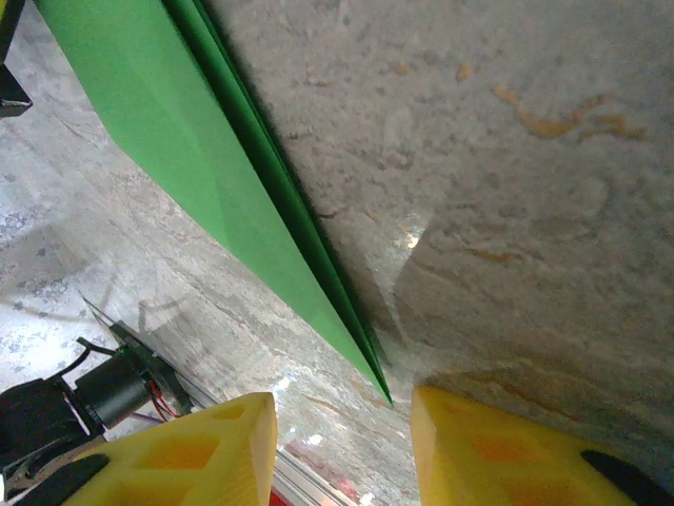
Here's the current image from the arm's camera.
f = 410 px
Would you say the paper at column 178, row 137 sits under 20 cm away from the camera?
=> yes
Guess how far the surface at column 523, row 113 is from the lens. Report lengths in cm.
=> Estimated at 4.7 cm.
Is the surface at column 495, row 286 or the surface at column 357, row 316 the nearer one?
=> The surface at column 495, row 286 is closer to the camera.
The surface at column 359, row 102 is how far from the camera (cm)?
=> That's 6.4 cm.
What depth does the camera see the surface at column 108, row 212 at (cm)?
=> 22.5 cm.
